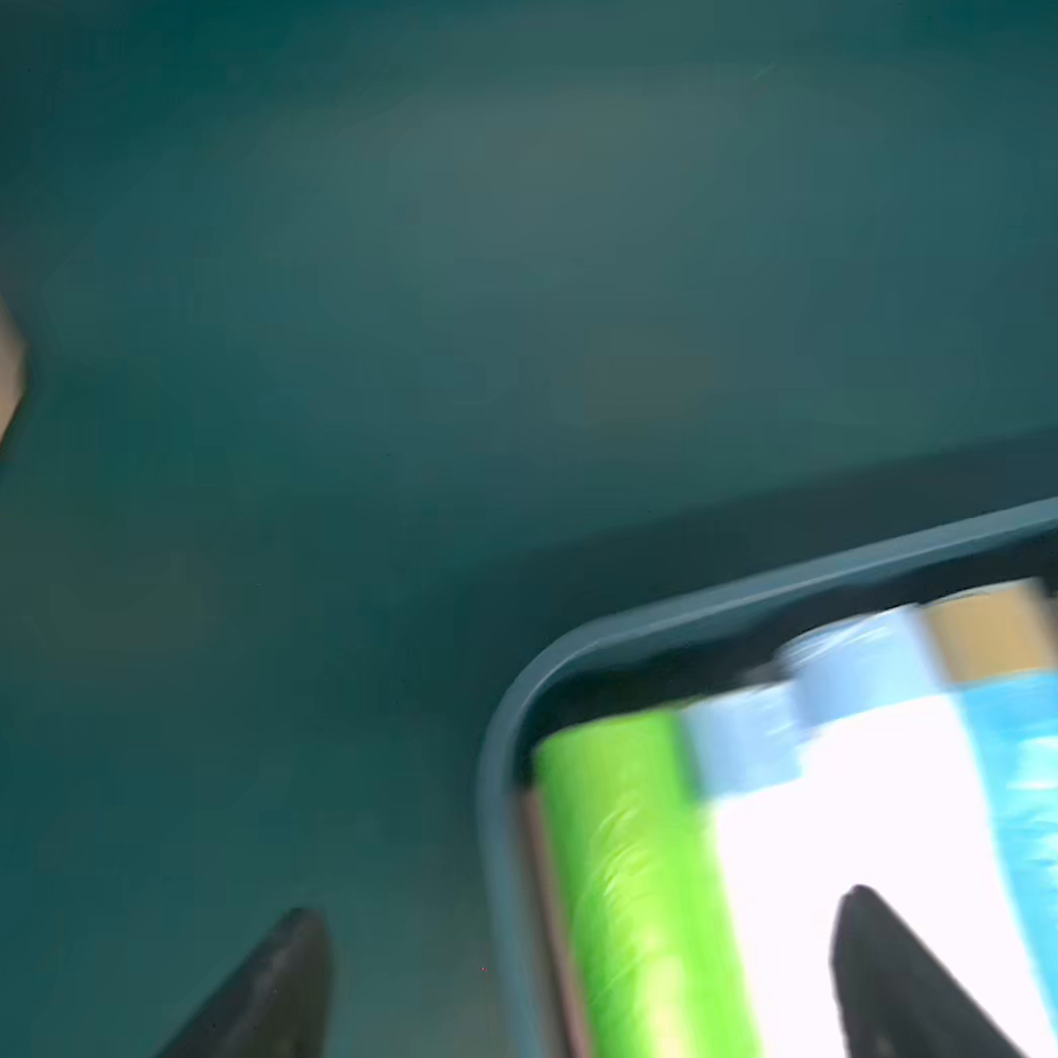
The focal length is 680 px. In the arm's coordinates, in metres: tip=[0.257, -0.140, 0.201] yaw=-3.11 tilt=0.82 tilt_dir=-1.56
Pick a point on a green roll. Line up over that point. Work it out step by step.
Green roll: at (655, 948)
Where the gripper would land: (560, 850)
Gap right in the picture: about 0.025 m
Gap up in the picture: about -0.023 m
Picture right, in the arm's axes = (cos(yaw), sin(yaw)) = (cos(-3.11), sin(-3.11)) = (-1.000, -0.032)
Picture up, in the arm's axes = (-sin(yaw), cos(yaw)) = (0.032, -1.000)
Move = gap right * picture right + gap up * picture up = 0.025 * (-1.000, -0.032) + (-0.023) * (0.032, -1.000) = (-0.026, 0.022) m
Target = tip + move = (0.257, -0.140) + (-0.026, 0.022) = (0.231, -0.118) m
Length of the move = sqrt((-0.026)^2 + 0.022^2) = 0.034 m
Lined up already (within 0.02 m)? 0.034 >= 0.02, so no
